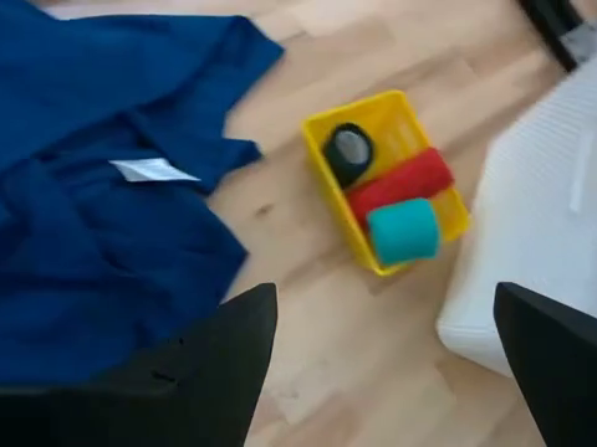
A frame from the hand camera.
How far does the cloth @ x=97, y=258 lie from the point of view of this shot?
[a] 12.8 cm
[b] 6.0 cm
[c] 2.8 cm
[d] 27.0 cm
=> [d] 27.0 cm
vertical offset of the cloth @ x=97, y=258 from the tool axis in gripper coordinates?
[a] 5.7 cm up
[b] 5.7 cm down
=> [b] 5.7 cm down
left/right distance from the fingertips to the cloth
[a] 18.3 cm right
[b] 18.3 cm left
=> [b] 18.3 cm left
